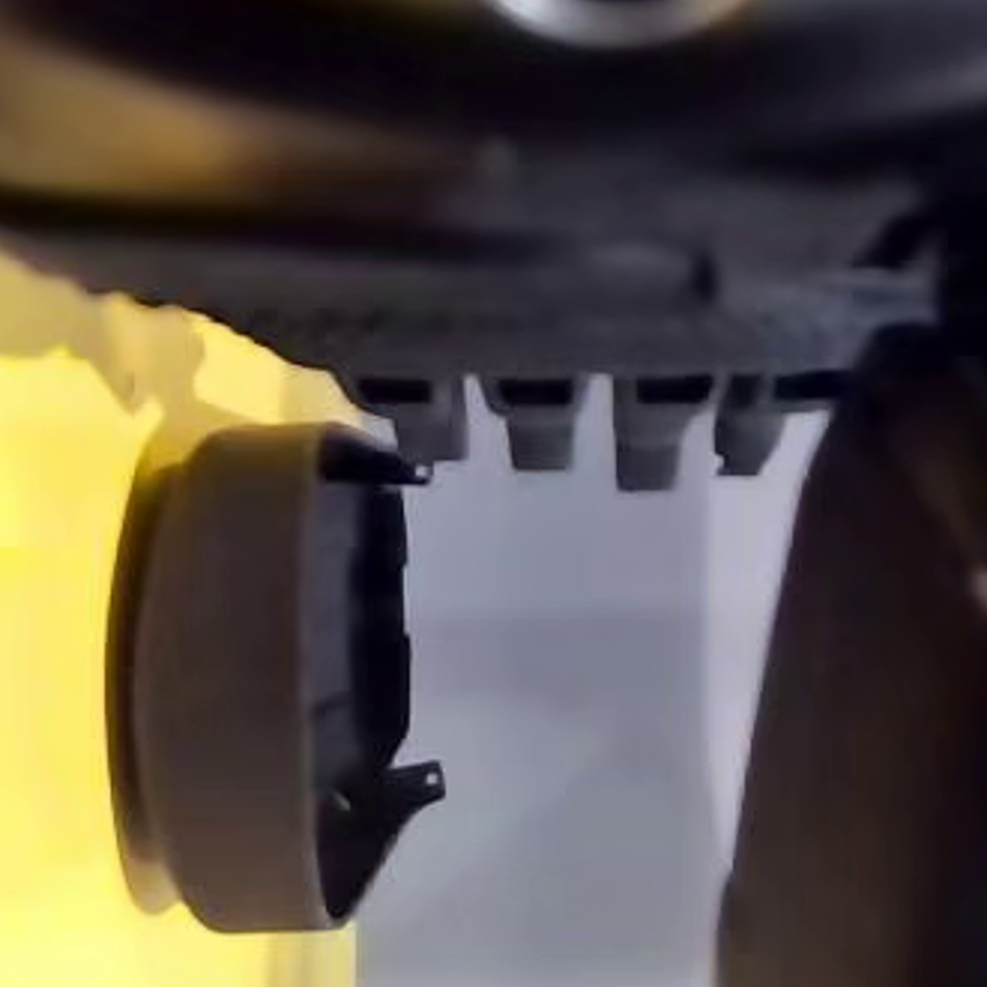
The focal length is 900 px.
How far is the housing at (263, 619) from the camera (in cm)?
21.8
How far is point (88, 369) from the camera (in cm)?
19.2
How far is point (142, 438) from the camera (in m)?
0.22
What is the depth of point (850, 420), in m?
0.06
